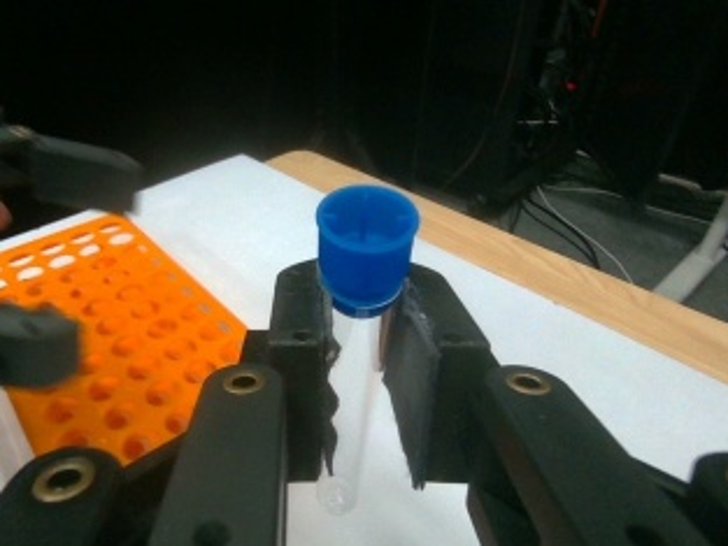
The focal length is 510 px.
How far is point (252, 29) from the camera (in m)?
1.354
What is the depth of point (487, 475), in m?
0.072
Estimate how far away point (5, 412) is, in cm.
31.3
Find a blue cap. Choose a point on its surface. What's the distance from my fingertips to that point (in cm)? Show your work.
Where the fingertips would meet: pixel (345, 307), depth: about 11.2 cm
Blue cap: pixel (366, 214), depth: about 7.8 cm
Ahead = object depth - fingertip depth = 7.8 - 11.2 = -3.4 cm
Right of the fingertips: about 0.1 cm
Down from the fingertips: about -1.6 cm
Distance = sqrt(ahead^2 + right^2 + down^2) = sqrt((-3.4)^2 + 0.1^2 + (-1.6)^2) = 3.8 cm
